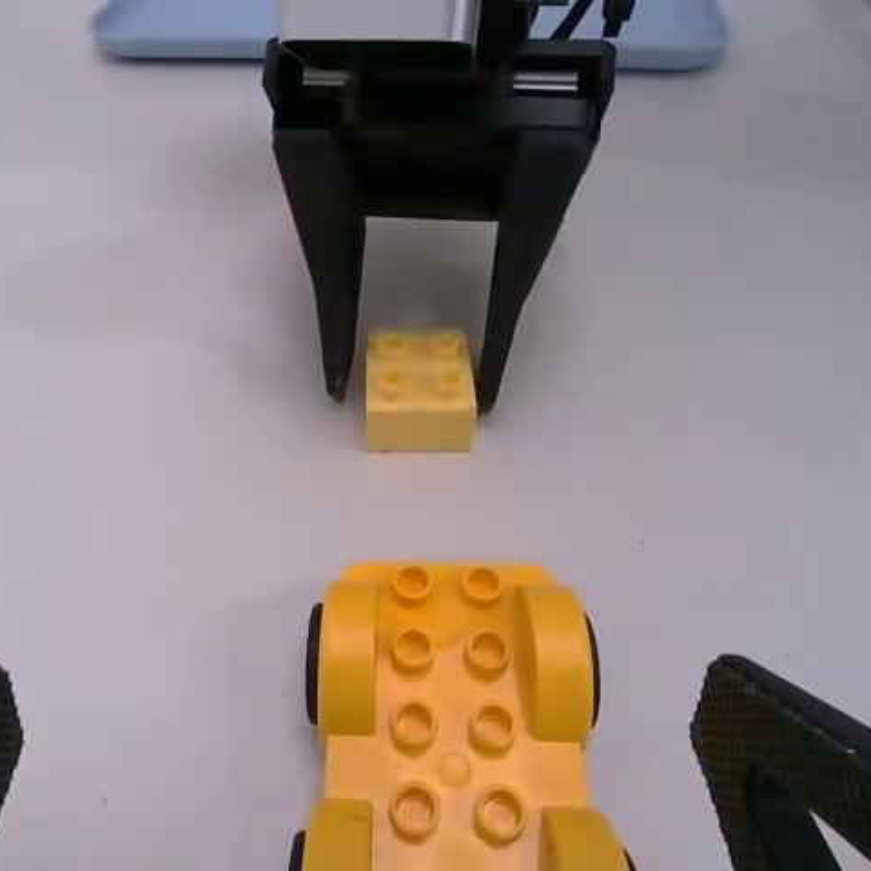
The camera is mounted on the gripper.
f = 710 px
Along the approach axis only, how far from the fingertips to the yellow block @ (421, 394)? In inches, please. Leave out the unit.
4.9

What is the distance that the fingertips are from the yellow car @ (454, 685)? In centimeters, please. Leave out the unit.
5.9

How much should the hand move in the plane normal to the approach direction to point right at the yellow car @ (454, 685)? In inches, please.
right 0.8, down 1.5

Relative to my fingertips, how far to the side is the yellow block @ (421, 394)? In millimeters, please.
right 19

